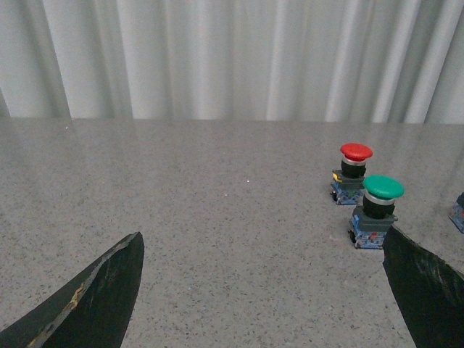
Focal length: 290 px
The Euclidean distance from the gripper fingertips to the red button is twenty-nine centimetres.
